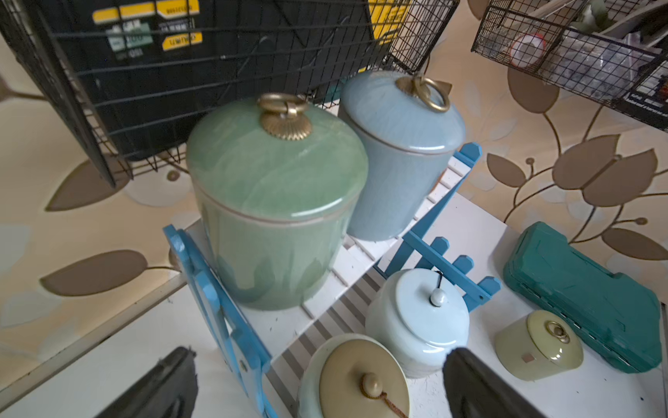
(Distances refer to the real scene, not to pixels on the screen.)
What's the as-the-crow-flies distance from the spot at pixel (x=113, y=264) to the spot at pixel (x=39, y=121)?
19.6 cm
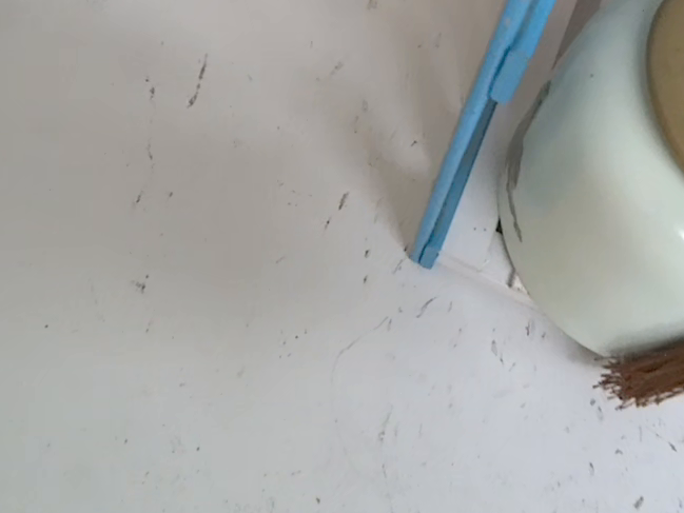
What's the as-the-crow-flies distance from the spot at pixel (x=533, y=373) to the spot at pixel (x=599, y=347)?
3.7 cm
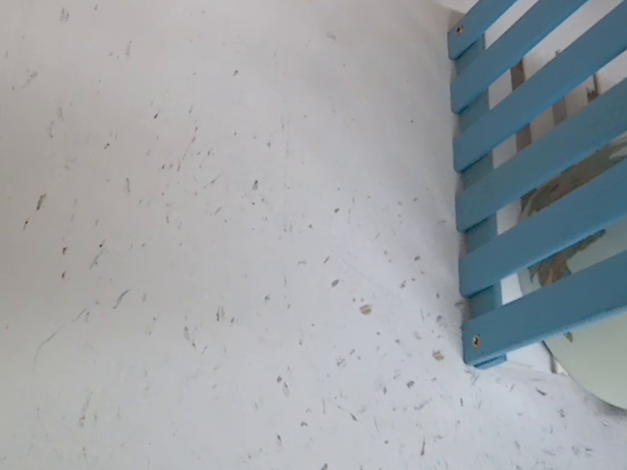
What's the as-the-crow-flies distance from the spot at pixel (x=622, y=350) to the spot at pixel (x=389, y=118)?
16.3 cm
